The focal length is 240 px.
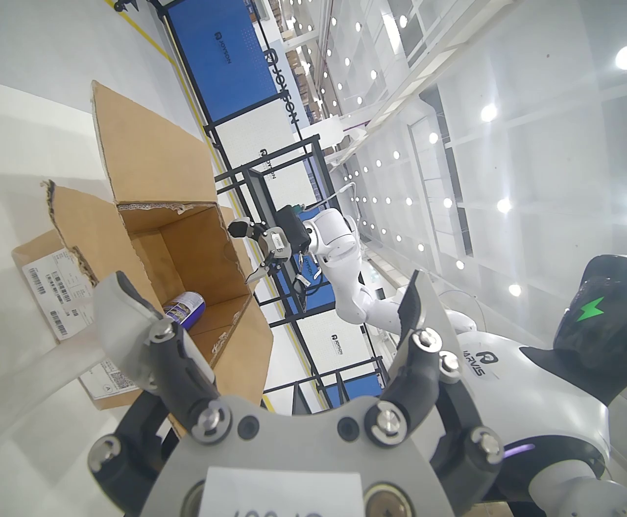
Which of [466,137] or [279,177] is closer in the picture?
[279,177]

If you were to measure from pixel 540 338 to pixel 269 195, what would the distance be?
564.9 cm

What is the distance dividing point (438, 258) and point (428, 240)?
1.648 ft

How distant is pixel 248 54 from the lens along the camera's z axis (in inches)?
106.72

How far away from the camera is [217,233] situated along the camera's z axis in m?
0.537

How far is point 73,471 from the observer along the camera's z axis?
233 millimetres

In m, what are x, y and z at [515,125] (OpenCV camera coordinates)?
(3.446, -2.198, 3.468)

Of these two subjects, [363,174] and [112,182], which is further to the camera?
[363,174]

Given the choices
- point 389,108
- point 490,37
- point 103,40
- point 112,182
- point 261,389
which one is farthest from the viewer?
point 389,108

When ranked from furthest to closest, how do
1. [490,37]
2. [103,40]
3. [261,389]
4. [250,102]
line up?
1. [490,37]
2. [250,102]
3. [103,40]
4. [261,389]

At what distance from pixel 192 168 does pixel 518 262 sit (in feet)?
18.270

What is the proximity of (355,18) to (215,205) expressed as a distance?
21.142 ft

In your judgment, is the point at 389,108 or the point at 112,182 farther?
the point at 389,108

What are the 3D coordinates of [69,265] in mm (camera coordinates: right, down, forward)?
(-255, 3, 246)

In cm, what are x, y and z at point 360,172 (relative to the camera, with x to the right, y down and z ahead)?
(169.7, -251.8, 647.0)

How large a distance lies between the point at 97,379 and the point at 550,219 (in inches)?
211.50

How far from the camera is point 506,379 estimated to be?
372 millimetres

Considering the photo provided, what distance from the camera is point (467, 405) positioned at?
7.3 cm

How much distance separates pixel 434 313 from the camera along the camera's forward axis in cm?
9.4

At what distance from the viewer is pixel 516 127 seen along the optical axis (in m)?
3.488

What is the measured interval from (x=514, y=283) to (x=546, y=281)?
0.524m

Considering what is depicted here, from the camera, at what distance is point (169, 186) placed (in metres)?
0.327

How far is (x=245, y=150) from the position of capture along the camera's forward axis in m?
3.012
